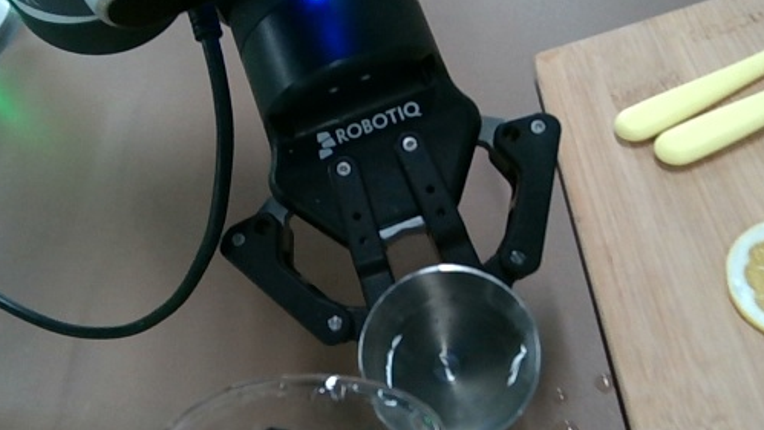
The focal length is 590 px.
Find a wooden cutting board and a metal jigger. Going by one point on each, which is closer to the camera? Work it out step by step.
Wooden cutting board: pixel (740, 415), depth ≈ 22.8 cm
Metal jigger: pixel (450, 335), depth ≈ 18.4 cm
Compare the depths: 18.4 < 22.8
Answer: metal jigger
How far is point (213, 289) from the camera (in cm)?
39.8
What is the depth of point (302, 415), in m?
0.143
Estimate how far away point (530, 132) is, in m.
0.209
